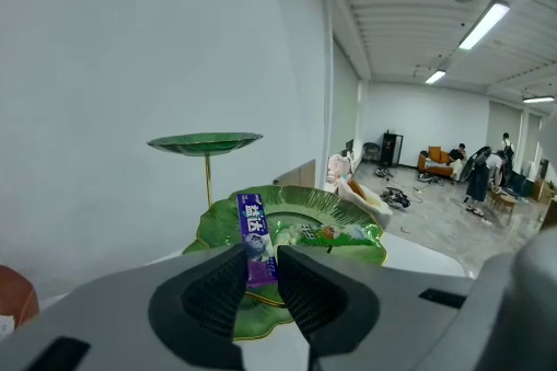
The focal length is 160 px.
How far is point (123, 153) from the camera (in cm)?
33.9
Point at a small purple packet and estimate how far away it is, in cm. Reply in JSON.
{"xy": [256, 242], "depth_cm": 11.8}
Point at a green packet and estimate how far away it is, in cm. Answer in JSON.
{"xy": [288, 234], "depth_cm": 16.5}
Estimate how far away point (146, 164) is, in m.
0.390
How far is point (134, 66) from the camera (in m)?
0.312
